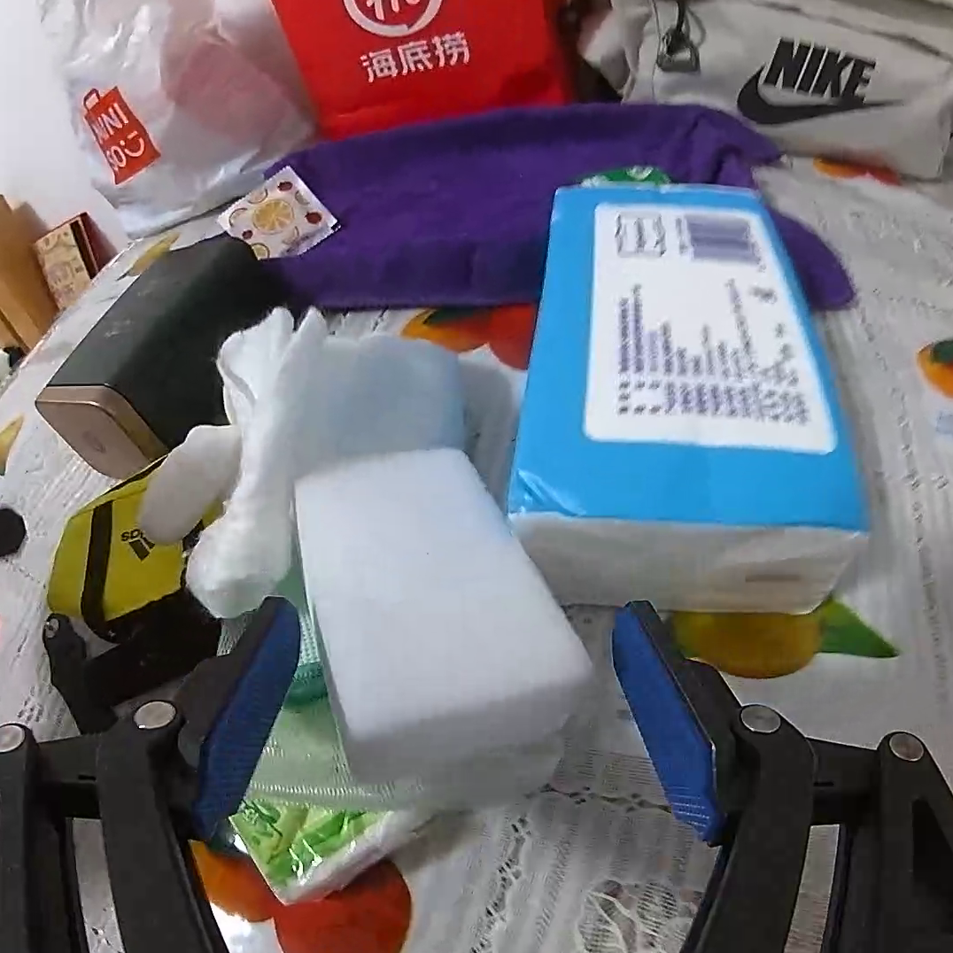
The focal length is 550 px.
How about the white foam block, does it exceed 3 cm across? yes
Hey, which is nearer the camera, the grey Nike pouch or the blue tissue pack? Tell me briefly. The blue tissue pack, by the look of it.
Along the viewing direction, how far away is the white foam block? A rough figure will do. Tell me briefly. Its depth is about 10 cm.
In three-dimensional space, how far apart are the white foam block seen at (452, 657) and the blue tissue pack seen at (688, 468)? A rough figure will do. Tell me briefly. They're about 7 cm apart.
